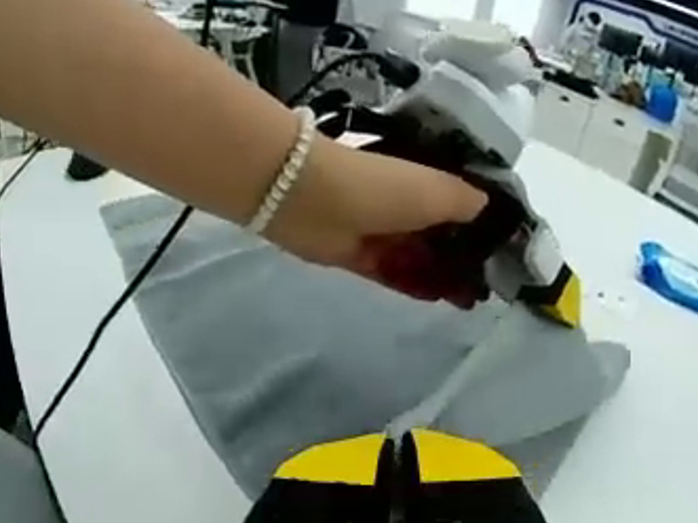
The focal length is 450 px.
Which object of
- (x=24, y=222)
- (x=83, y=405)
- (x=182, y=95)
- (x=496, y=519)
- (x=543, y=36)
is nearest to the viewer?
(x=496, y=519)

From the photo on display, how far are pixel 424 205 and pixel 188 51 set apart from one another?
0.12 metres

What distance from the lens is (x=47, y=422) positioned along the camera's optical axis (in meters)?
0.25

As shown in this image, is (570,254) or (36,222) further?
(570,254)

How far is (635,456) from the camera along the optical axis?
29.8cm

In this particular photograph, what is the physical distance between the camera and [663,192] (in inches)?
84.16

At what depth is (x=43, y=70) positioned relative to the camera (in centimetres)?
11.6

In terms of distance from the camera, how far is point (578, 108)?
2.42 metres

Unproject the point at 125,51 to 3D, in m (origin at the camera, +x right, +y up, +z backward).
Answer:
(-0.079, 0.071, -0.128)

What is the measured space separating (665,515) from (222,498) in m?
0.33

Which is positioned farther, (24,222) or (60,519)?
(24,222)

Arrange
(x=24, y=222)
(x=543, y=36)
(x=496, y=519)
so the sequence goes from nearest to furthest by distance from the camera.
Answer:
(x=496, y=519) < (x=24, y=222) < (x=543, y=36)

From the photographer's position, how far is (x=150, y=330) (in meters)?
0.35

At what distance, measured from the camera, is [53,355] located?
301 mm

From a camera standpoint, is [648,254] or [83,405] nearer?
[83,405]

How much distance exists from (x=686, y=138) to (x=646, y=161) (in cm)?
31.4

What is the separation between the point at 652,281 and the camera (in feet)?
1.77

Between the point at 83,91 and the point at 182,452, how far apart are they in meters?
0.23

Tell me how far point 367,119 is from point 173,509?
0.839 feet

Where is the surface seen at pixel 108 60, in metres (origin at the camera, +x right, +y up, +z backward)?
(-0.084, 0.067, -0.126)

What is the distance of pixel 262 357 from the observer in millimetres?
350

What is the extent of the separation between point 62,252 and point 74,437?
0.23 metres

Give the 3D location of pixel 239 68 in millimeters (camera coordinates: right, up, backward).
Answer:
(-628, 1063, -2272)
